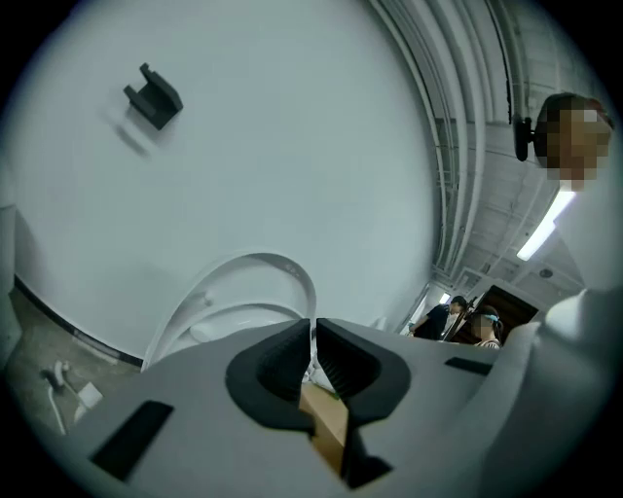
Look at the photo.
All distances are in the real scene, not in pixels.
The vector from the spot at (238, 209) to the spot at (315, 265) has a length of 16 inches.
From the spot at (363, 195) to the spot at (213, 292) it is 29 inches.
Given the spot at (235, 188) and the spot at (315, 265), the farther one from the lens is the spot at (315, 265).
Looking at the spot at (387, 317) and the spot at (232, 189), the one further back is the spot at (387, 317).
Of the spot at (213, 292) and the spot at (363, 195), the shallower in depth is the spot at (213, 292).
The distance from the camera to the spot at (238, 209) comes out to 15 inches.
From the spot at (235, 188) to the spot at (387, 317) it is 85 inches.
